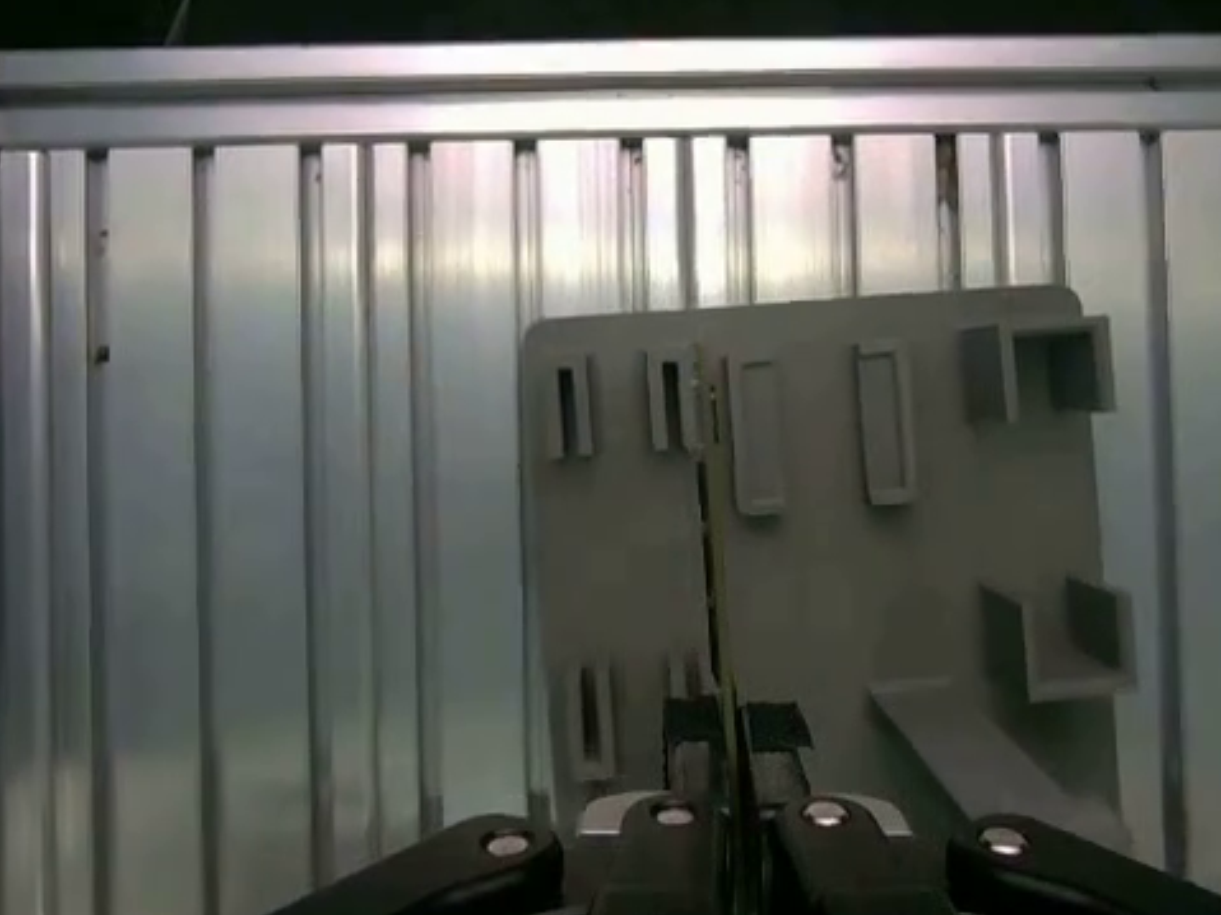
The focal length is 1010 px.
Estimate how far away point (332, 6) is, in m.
1.18
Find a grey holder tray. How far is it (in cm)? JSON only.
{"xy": [918, 597], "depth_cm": 36.7}
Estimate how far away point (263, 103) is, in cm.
37.7
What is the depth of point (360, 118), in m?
0.38
